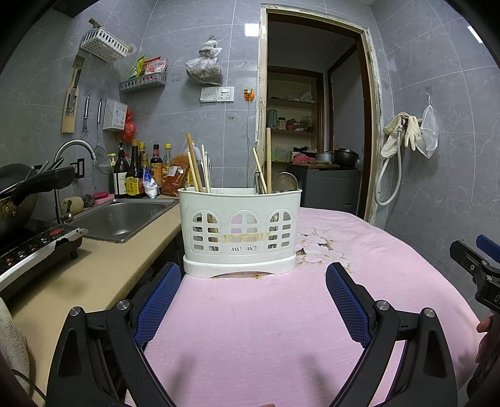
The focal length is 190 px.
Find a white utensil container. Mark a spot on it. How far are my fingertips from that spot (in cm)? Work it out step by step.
Where the fingertips would meet: pixel (250, 261), depth ~ 13.1 cm
White utensil container: pixel (233, 229), depth ~ 26.1 cm
Ahead = object depth - fingertip depth = 26.1 - 13.1 = 13.0 cm
Right of the fingertips ~ -2.4 cm
Down from the fingertips ~ -1.0 cm
Distance = sqrt(ahead**2 + right**2 + down**2) = sqrt(13.0**2 + (-2.4)**2 + (-1.0)**2) = 13.3 cm
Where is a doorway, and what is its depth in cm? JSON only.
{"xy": [372, 112], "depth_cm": 90.0}
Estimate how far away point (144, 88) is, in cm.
76.8
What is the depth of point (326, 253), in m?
0.348
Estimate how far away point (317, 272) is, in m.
0.285
